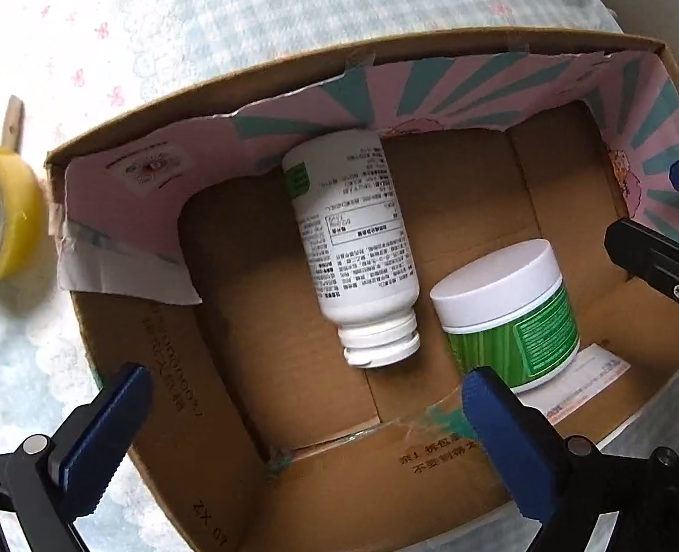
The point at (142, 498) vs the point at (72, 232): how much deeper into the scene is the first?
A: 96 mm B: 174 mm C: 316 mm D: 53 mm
A
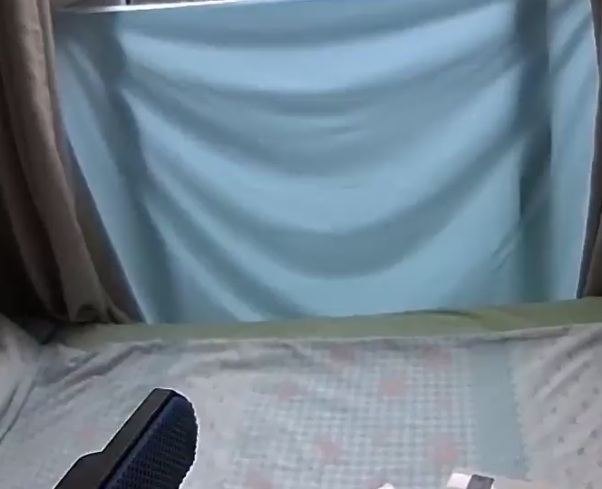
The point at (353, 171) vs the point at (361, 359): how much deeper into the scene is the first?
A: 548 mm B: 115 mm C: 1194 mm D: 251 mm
D
